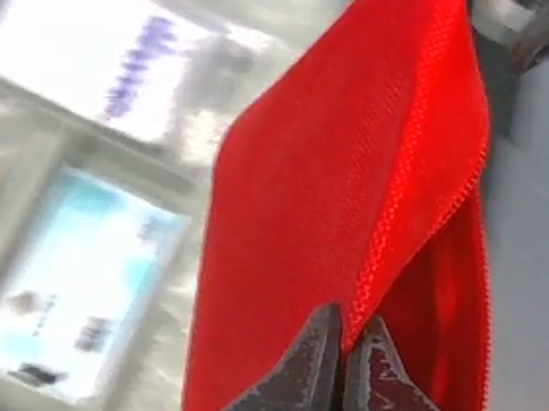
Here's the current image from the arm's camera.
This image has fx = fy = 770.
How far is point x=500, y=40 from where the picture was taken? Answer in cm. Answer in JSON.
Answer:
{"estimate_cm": 49.1}
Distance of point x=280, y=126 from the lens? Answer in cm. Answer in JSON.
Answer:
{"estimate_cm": 19.5}
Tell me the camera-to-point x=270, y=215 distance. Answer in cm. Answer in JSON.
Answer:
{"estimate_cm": 18.4}
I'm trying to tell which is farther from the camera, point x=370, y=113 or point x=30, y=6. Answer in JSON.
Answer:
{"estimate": "point x=30, y=6"}
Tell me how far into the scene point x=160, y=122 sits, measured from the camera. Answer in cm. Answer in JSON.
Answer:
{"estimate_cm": 40.1}
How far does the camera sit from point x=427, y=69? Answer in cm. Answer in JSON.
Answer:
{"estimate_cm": 14.3}
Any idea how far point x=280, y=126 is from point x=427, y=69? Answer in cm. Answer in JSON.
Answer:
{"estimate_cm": 5.9}
